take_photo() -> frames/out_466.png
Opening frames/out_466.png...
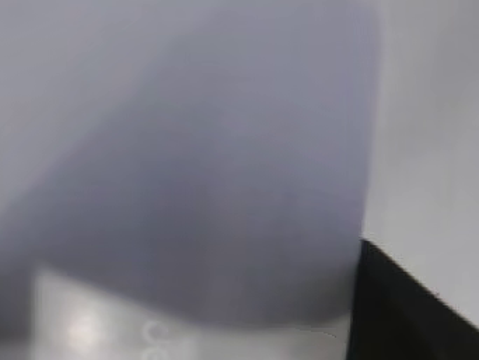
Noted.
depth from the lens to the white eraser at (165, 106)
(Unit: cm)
9.9
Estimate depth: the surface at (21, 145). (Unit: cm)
9.8
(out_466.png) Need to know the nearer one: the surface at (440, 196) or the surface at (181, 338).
surface at (181, 338)
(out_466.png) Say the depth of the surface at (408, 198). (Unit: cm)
21.9
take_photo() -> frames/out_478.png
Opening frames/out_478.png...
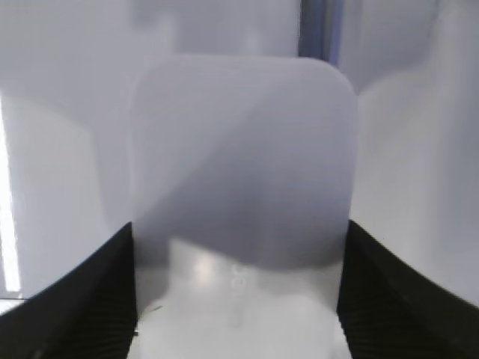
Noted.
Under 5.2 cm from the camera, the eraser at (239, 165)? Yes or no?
no
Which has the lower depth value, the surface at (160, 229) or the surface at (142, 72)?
surface at (160, 229)
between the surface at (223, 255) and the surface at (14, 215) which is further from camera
surface at (14, 215)
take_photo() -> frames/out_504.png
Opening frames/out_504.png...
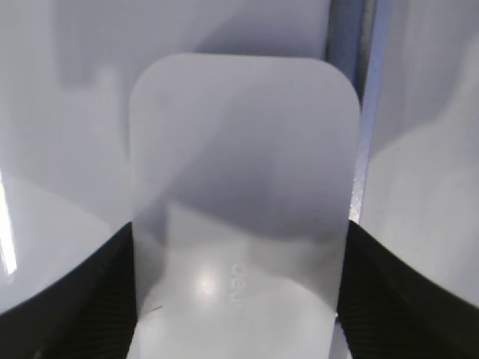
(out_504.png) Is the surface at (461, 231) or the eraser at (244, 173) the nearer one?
eraser at (244, 173)
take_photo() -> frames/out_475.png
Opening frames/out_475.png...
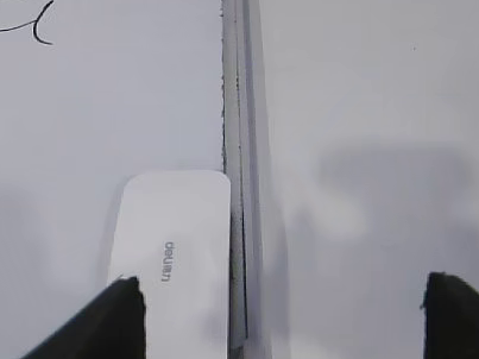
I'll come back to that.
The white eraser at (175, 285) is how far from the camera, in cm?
29.3
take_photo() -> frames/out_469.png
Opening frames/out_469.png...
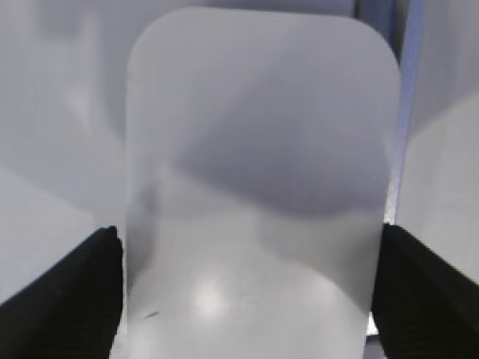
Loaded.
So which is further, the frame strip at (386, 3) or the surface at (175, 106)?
frame strip at (386, 3)
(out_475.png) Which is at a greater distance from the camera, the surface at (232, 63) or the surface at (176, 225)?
surface at (232, 63)
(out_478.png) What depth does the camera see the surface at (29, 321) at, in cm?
6.7
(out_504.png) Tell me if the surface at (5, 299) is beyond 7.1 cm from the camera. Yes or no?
yes
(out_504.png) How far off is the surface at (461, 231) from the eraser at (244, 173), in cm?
10.6
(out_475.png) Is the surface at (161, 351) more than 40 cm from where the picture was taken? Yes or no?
no
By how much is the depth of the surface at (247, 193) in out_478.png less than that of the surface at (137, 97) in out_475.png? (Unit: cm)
33.1
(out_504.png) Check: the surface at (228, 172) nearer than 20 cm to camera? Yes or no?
yes
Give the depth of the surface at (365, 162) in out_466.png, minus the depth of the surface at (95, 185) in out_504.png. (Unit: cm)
7.7
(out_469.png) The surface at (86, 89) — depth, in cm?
13.7
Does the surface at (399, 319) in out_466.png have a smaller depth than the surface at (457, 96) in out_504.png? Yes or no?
yes
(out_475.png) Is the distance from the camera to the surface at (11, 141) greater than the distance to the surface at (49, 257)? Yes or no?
yes
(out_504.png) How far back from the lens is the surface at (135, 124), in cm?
9.6
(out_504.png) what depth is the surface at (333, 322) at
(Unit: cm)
11.1
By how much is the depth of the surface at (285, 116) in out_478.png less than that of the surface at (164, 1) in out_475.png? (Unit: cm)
40.4
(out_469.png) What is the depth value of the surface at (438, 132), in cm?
14.6
